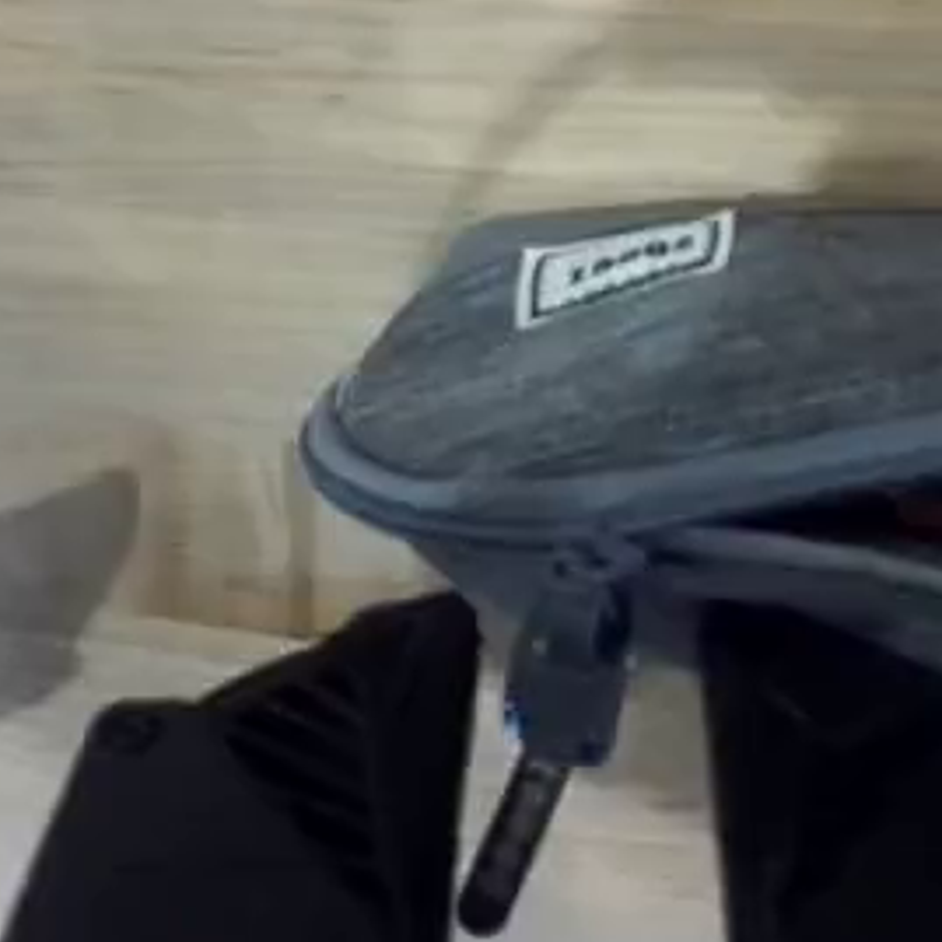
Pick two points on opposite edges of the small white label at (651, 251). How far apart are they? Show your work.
Actual span ≈ 3.7 cm
Opposite edges: (518, 291), (733, 228)
Span in pixels = √((733 − 518)² + (291 − 228)²) = 224 px
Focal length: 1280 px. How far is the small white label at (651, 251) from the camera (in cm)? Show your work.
Depth = focal length × actual span ÷ span in pixels = 1280 × 3.7 ÷ 224 = 21.1 cm
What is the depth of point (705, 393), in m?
0.173
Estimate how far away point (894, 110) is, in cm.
23.7
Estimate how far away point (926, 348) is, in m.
0.163
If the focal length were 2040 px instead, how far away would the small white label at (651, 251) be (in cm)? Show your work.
Depth = focal length × actual span ÷ span in pixels = 2040 × 3.7 ÷ 224 = 33.7 cm
